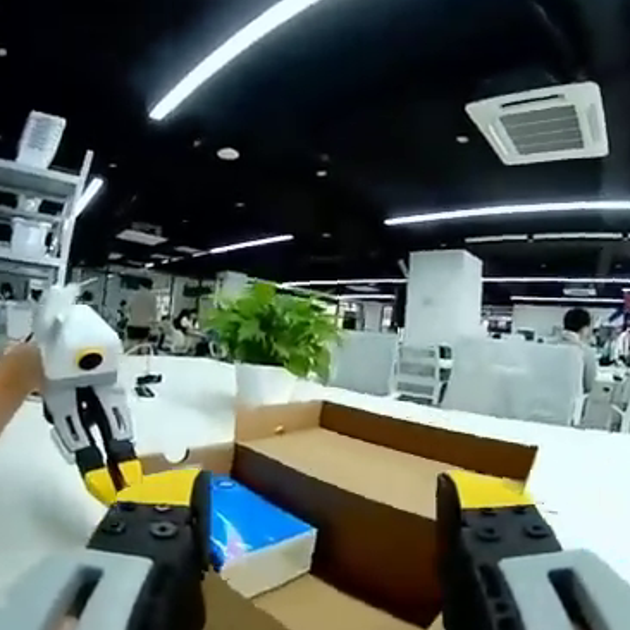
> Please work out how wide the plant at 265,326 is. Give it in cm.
18.0 cm
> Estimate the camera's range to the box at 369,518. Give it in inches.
10.3 in
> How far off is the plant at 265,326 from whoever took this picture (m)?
0.866 m
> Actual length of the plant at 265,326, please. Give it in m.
0.332 m
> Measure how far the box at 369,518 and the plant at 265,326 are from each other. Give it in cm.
63.8 cm
